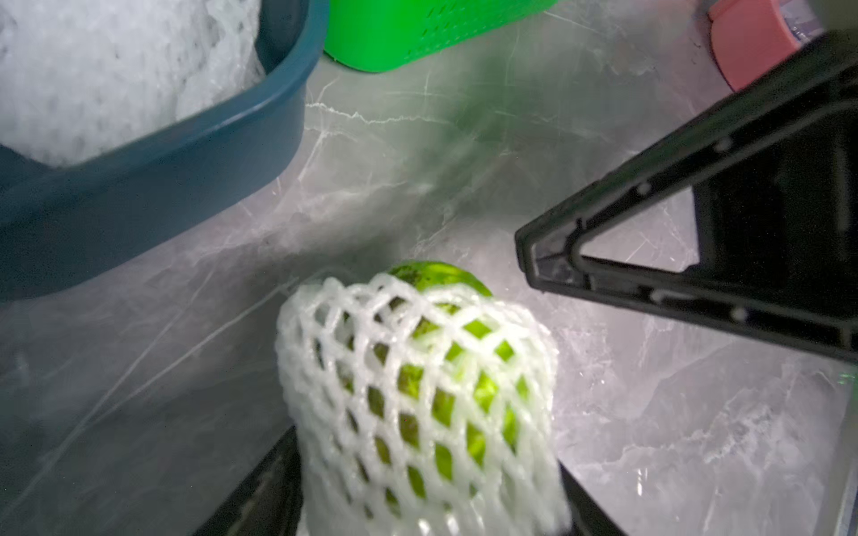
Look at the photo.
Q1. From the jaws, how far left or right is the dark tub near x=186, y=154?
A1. Left by 0.058 m

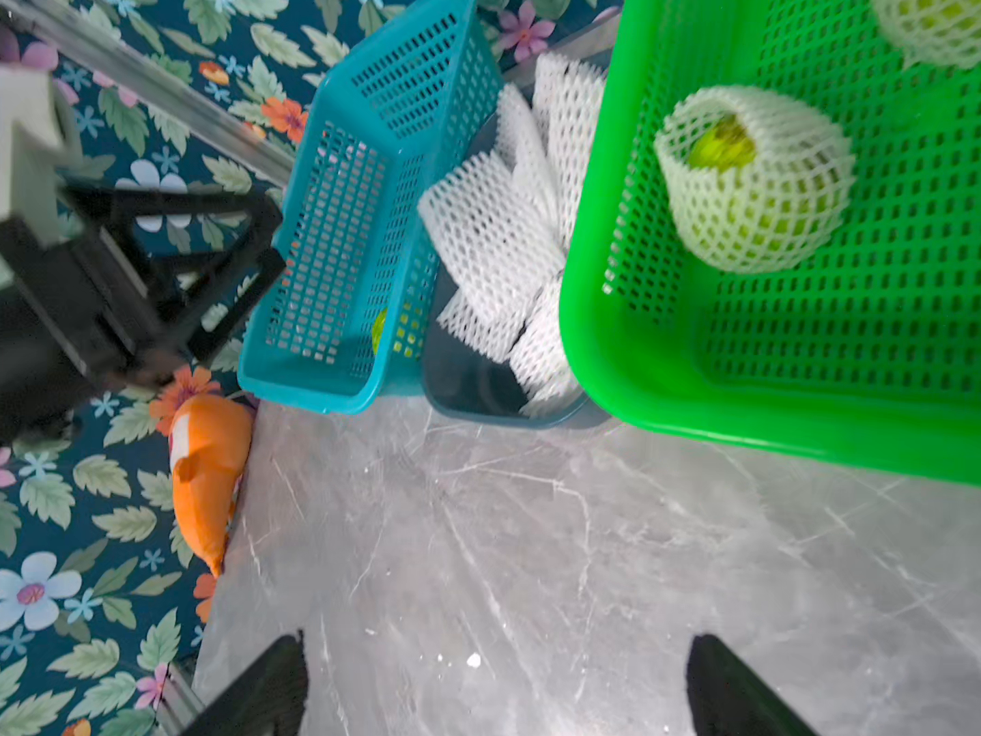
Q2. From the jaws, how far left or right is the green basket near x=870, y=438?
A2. Right by 0.128 m

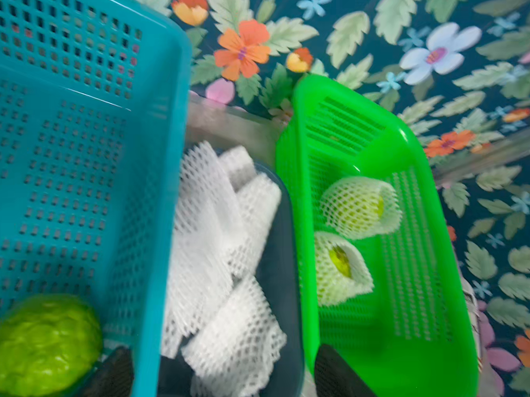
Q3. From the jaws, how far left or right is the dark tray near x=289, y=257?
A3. Right by 0.065 m

